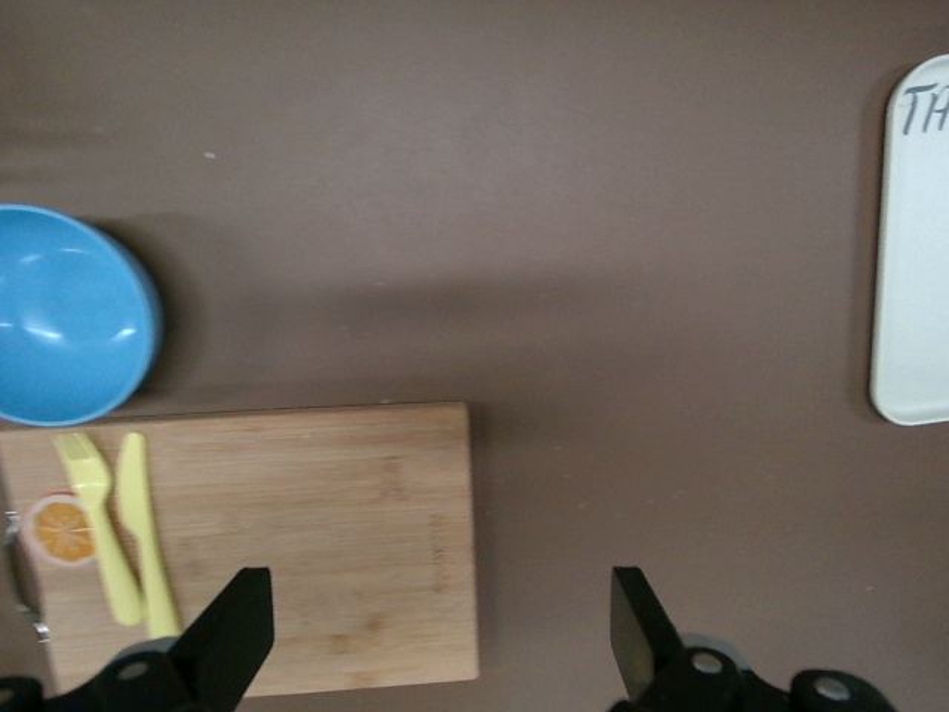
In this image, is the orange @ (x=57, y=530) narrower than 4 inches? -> yes
